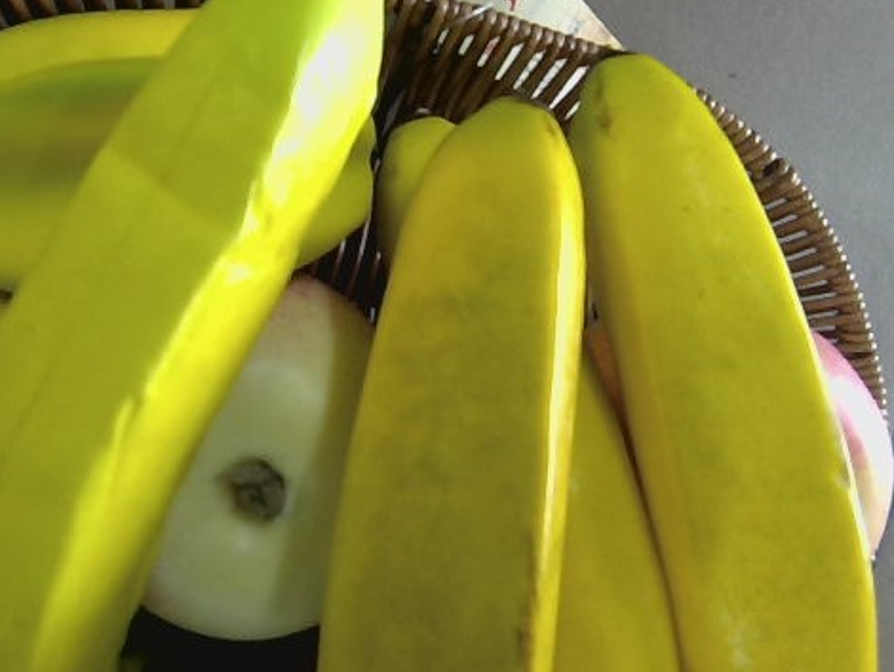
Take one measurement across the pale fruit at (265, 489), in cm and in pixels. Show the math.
Real size ≈ 7.4 cm
Opposite edges: (222, 636), (325, 287)
Size in pixels = √((325 − 222)² + (636 − 287)²) = 364 px
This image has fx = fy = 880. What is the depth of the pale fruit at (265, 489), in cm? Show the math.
Distance = focal length × real size / size in pixels = 880 × 7.4 / 364 = 17.9 cm
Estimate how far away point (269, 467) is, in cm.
17.2
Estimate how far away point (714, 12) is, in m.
0.281
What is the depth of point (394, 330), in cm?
15.9
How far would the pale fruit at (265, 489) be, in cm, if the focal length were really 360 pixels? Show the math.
Distance = focal length × real size / size in pixels = 360 × 7.4 / 364 = 7.3 cm
